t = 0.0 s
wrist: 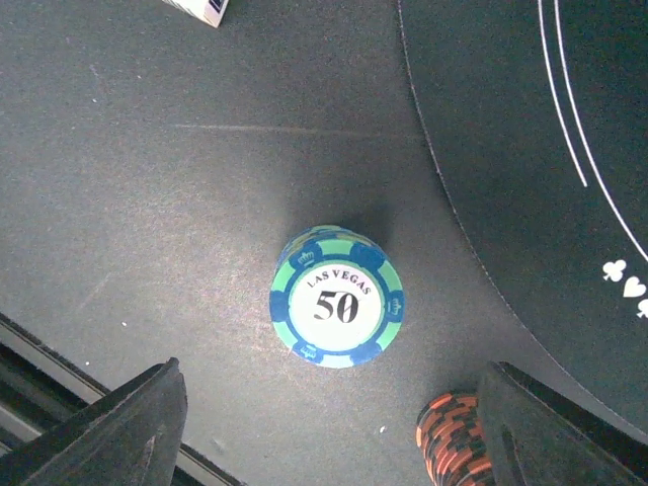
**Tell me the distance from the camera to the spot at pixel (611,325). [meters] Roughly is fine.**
0.16 meters.

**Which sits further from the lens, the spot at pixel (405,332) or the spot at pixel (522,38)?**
The spot at pixel (405,332).

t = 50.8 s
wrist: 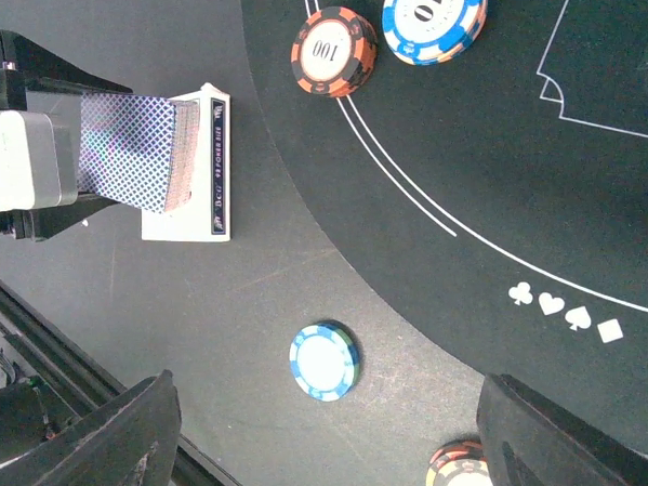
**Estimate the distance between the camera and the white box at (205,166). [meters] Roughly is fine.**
0.25 meters.

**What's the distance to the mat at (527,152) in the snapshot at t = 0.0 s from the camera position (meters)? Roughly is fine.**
0.14 meters.

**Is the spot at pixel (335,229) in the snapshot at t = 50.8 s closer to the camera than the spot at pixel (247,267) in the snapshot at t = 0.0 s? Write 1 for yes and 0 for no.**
0

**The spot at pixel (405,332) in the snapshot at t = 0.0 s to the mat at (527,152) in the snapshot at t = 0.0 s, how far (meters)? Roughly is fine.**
0.08 meters.

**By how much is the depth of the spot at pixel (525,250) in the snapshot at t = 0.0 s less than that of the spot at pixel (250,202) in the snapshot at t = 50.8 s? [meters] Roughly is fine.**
0.10 meters.

